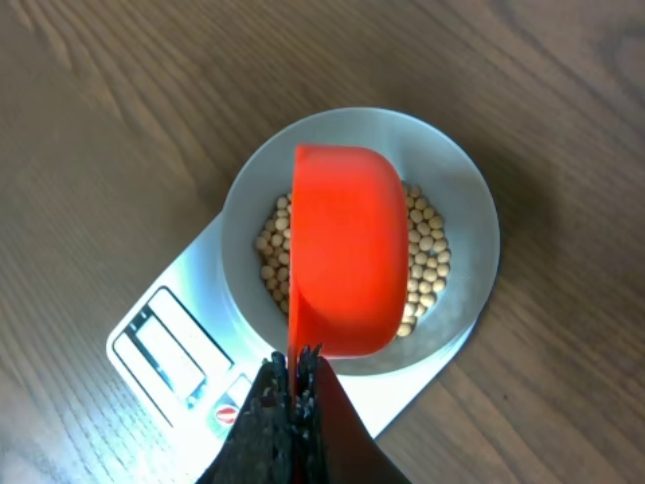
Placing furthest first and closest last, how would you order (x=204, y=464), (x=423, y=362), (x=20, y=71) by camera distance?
1. (x=20, y=71)
2. (x=204, y=464)
3. (x=423, y=362)

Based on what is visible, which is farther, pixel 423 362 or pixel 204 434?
pixel 204 434

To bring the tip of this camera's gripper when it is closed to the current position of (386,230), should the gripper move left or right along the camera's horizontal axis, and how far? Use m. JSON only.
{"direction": "right", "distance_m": 0.024}

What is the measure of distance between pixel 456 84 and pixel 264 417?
0.271m

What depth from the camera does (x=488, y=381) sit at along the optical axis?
25.0 centimetres

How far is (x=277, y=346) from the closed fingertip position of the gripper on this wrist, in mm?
93

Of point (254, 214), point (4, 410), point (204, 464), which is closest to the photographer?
point (254, 214)

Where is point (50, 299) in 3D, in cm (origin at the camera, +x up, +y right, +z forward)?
(-4.1, -19.5, 29.4)

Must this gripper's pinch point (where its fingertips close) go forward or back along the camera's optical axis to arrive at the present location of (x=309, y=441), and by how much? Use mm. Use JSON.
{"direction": "back", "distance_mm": 30}

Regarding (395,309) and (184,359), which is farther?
(184,359)

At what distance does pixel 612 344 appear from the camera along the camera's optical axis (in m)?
0.247

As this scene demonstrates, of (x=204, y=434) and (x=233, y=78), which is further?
(x=233, y=78)

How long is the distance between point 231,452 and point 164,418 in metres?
0.218

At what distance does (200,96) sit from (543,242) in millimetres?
246

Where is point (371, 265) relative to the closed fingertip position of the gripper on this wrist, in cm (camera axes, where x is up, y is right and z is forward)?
(2.9, 2.0, 0.7)

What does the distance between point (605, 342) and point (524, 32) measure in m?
0.194

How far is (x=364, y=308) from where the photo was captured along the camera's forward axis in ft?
0.332

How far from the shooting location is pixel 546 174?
0.270 metres

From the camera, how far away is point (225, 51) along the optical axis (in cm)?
31.7

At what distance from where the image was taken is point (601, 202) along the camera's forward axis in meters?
0.263

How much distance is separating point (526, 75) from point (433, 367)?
0.625ft

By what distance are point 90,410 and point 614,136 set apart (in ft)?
1.201

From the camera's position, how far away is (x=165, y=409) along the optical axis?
0.252m

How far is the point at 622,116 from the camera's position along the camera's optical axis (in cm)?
27.2

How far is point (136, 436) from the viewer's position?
266 mm

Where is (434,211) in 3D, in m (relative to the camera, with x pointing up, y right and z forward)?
(0.015, 0.056, 0.226)

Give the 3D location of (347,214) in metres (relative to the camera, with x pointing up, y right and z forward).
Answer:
(0.006, 0.006, 0.103)
